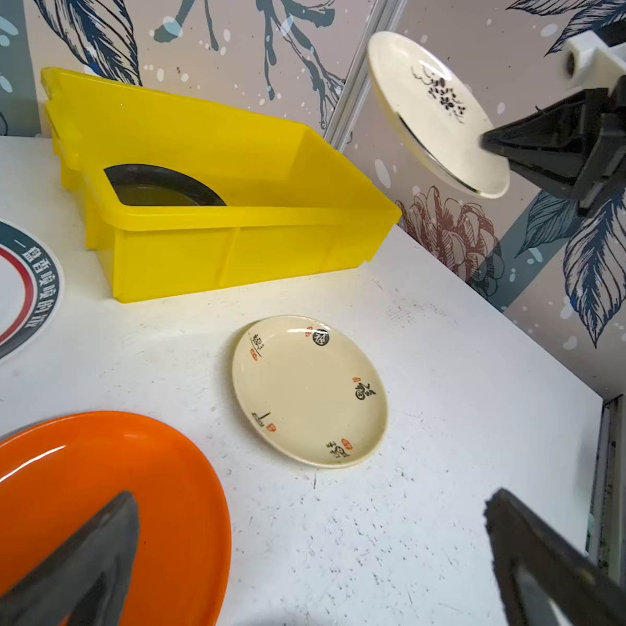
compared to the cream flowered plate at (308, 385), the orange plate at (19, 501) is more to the left in this shot.
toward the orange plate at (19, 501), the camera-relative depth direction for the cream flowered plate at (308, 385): closer
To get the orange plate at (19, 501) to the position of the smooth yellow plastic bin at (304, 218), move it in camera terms 153 mm to the right, 184 mm up and 172 mm forward.
